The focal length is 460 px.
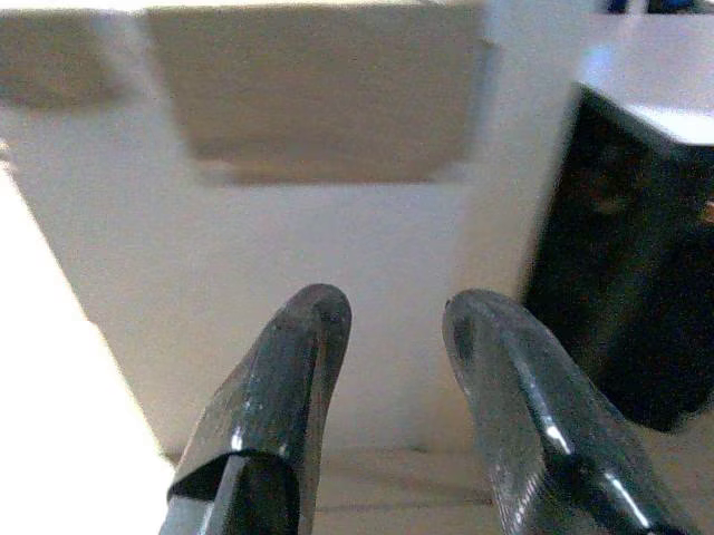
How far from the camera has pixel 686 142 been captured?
376 millimetres

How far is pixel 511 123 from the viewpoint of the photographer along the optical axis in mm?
459

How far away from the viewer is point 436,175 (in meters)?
0.488

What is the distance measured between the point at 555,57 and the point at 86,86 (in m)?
0.438

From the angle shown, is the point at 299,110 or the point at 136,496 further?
the point at 136,496

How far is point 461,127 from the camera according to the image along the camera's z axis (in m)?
0.454

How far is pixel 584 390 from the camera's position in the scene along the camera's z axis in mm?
65

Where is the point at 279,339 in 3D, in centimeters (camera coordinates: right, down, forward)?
(-1.3, 1.1, 7.3)

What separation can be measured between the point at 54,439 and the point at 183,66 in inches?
30.22

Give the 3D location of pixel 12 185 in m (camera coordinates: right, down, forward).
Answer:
(-0.373, -0.090, 0.482)

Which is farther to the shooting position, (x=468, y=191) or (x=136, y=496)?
(x=136, y=496)

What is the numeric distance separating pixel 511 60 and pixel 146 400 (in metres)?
0.730

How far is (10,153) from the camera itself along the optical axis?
456 mm

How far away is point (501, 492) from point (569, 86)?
0.467 m

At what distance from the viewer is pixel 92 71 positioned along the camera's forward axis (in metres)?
0.406

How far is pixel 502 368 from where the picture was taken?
7.4 cm

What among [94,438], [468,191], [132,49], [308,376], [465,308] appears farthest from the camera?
[94,438]

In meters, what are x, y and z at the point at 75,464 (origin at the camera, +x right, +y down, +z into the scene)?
(-0.507, 0.347, 0.800)

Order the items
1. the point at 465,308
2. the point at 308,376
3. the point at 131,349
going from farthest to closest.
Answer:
1. the point at 131,349
2. the point at 465,308
3. the point at 308,376

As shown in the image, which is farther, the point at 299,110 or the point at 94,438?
the point at 94,438

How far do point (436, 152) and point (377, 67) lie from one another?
0.107 metres

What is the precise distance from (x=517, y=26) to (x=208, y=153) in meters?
0.318

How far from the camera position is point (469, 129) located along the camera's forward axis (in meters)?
0.456
